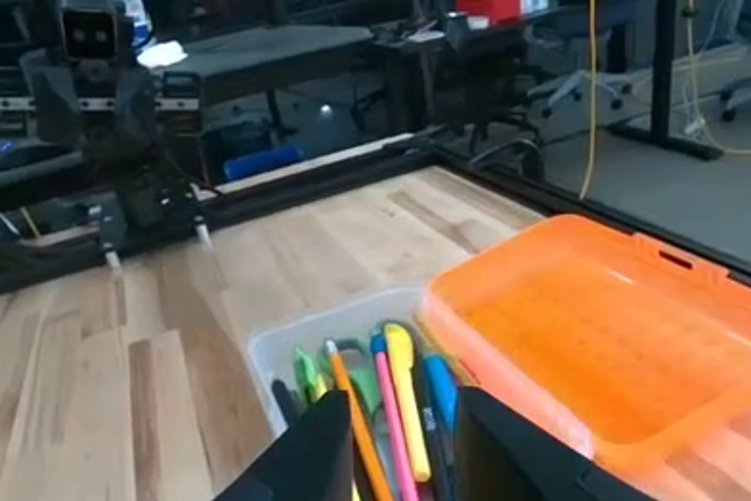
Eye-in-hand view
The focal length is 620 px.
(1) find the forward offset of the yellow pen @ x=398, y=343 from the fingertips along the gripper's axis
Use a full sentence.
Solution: The approach depth from the fingertips to the yellow pen @ x=398, y=343 is about 28.0 cm.
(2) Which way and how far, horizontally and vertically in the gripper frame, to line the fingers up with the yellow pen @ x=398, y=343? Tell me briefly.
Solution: The gripper should go 2.8 cm right and 11.0 cm down.
